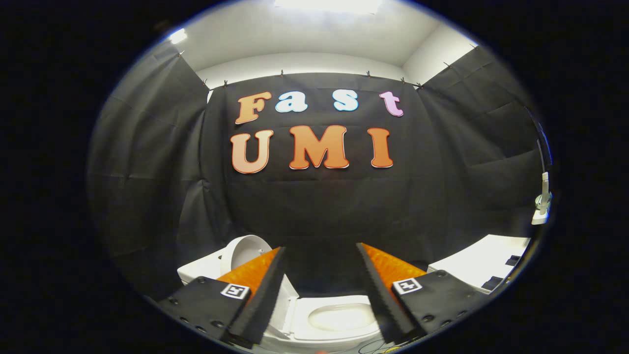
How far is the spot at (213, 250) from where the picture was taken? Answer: The depth is 103.7 cm.
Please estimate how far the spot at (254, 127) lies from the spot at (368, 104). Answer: 94.7 cm or so.
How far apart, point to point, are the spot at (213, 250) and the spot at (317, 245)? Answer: That's roughly 90.7 cm.
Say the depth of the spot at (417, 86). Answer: Close to 118.9 cm.
